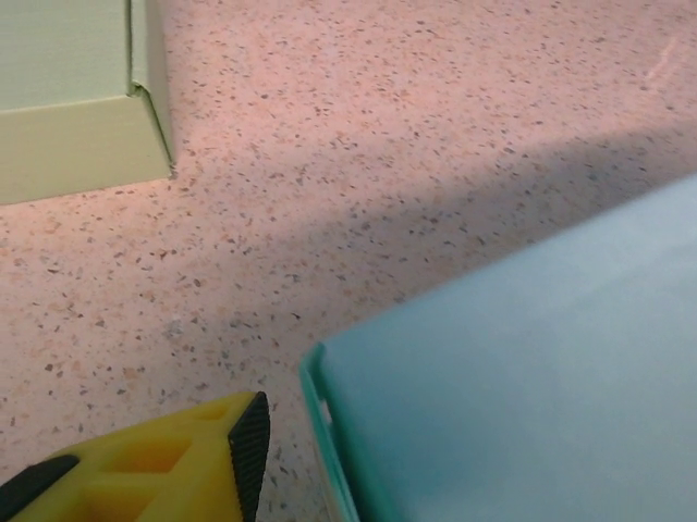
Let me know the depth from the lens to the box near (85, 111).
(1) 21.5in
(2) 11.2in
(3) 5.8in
(3) 5.8in

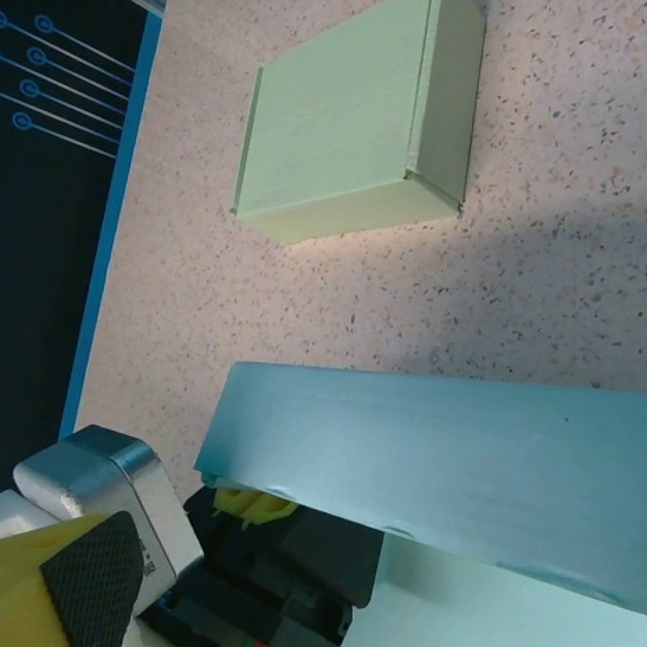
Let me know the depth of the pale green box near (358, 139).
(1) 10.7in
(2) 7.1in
(1) 10.7in

